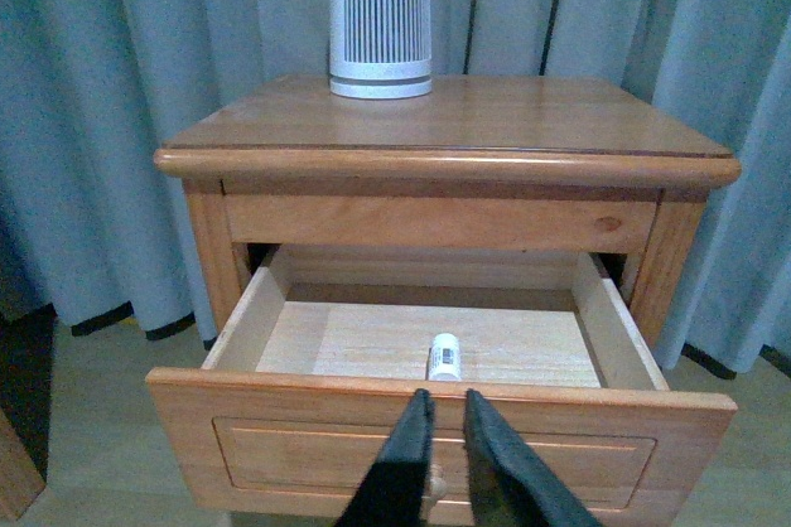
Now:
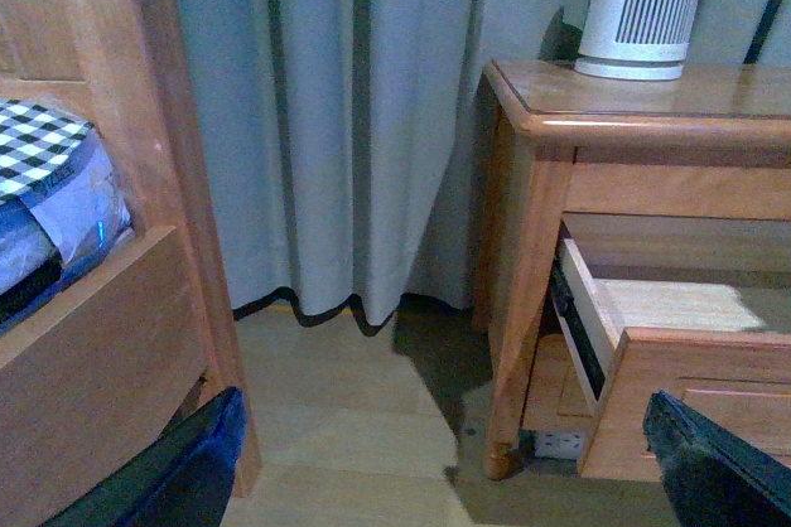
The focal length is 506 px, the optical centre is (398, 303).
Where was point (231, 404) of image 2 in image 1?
on the gripper
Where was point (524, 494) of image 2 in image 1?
out of view
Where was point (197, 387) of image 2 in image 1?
hidden
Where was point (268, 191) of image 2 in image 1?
hidden
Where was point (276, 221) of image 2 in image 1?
hidden
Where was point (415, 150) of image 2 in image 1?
hidden
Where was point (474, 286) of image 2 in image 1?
hidden
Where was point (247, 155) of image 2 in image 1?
hidden
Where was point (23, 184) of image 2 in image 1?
out of view
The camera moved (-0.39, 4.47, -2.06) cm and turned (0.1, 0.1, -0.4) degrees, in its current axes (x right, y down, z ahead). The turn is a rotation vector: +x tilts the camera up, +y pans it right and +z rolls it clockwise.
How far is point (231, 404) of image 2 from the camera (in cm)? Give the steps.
Match in image 1: it moves with the camera, so can't triangulate
Depth ≈ 9.5 cm
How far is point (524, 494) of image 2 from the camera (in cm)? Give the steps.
Match in image 1: out of view, so can't triangulate
Depth ≈ 66.9 cm
